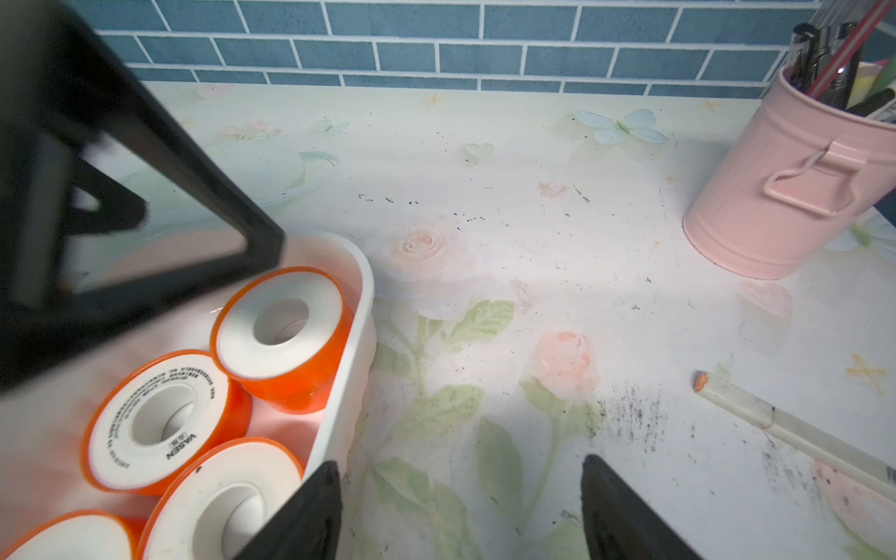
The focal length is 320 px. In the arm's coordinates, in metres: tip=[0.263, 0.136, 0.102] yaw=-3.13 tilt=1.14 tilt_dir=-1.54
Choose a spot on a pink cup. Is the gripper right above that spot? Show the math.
Pink cup: at (807, 170)
Going straight down, the gripper lands at: (461, 510)
Error right in the picture ≈ 0.221 m
Error up in the picture ≈ 0.160 m
Picture right, in the arm's axes = (cos(yaw), sin(yaw)) = (cos(-3.13), sin(-3.13)) = (-1.000, -0.012)
Picture up, in the arm's axes = (-sin(yaw), cos(yaw)) = (0.012, -1.000)
Move = error right × picture right + error up × picture up = 0.221 × (-1.000, -0.012) + 0.160 × (0.012, -1.000) = (-0.219, -0.163) m
New position = tip + move = (0.263, 0.136) + (-0.219, -0.163) = (0.044, -0.027) m
Length of the move = √((-0.219)² + (-0.163)²) = 0.273 m
Lined up (within 0.02 m)? 0.273 ≥ 0.02, so no
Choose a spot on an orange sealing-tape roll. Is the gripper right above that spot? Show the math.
Orange sealing-tape roll: at (88, 533)
Going straight down, the gripper lands at: (461, 510)
Error right in the picture ≈ -0.169 m
Error up in the picture ≈ -0.013 m
Picture right, in the arm's axes = (cos(yaw), sin(yaw)) = (cos(-3.13), sin(-3.13)) = (-1.000, -0.012)
Picture up, in the arm's axes = (-sin(yaw), cos(yaw)) = (0.012, -1.000)
Move = error right × picture right + error up × picture up = -0.169 × (-1.000, -0.012) + (-0.013) × (0.012, -1.000) = (0.169, 0.015) m
New position = tip + move = (0.263, 0.136) + (0.169, 0.015) = (0.432, 0.151) m
Length of the move = √(0.169² + 0.015²) = 0.170 m
Lined up (within 0.02 m)? 0.170 ≥ 0.02, so no
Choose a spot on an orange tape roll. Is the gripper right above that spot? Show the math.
Orange tape roll: at (178, 409)
Going straight down, the gripper lands at: (461, 510)
Error right in the picture ≈ -0.169 m
Error up in the picture ≈ 0.044 m
Picture right, in the arm's axes = (cos(yaw), sin(yaw)) = (cos(-3.13), sin(-3.13)) = (-1.000, -0.012)
Picture up, in the arm's axes = (-sin(yaw), cos(yaw)) = (0.012, -1.000)
Move = error right × picture right + error up × picture up = -0.169 × (-1.000, -0.012) + 0.044 × (0.012, -1.000) = (0.170, -0.042) m
New position = tip + move = (0.263, 0.136) + (0.170, -0.042) = (0.433, 0.094) m
Length of the move = √(0.170² + (-0.042)²) = 0.175 m
Lined up (within 0.02 m)? 0.175 ≥ 0.02, so no
